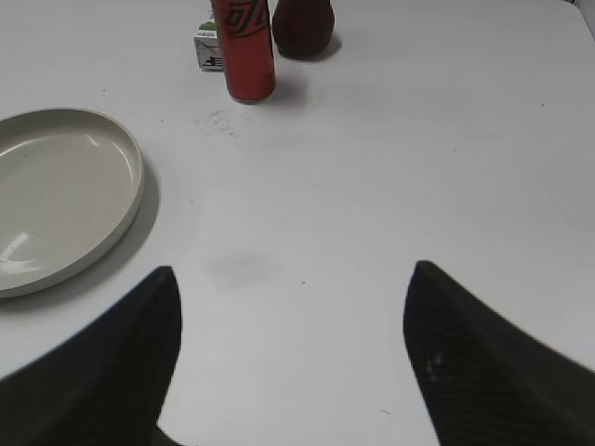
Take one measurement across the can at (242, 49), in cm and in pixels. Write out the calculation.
True span ≈ 5.2 cm
Edges: (221, 52), (272, 47)
Span in the image = √((272 - 221)² + (52 - 47)²) = 51 px
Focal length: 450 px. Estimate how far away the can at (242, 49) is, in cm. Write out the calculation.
Depth = focal length · true span / span in the image = 450 · 5.2 / 51 = 45.9 cm
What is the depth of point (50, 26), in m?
0.634
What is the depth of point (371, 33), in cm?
57.5
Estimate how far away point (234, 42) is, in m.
0.442
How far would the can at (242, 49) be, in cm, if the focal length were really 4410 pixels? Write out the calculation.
Depth = focal length · true span / span in the image = 4410 · 5.2 / 51 = 449.6 cm
